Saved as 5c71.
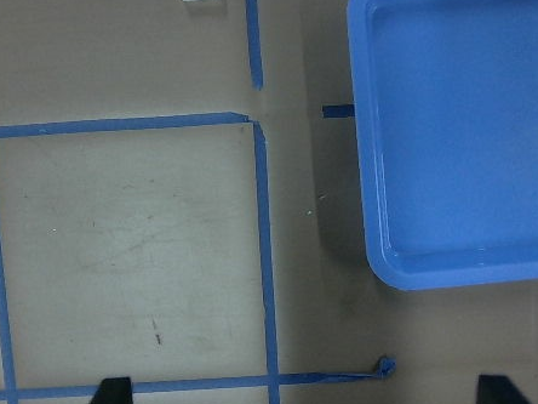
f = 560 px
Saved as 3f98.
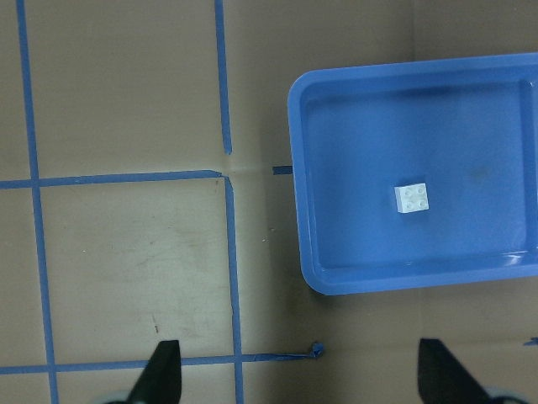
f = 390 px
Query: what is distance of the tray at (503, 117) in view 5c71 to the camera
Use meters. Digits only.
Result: 0.49
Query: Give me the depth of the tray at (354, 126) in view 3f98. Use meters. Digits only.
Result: 0.49
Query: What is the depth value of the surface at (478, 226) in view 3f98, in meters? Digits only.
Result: 0.50
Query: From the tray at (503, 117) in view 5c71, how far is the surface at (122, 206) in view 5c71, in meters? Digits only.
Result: 0.34
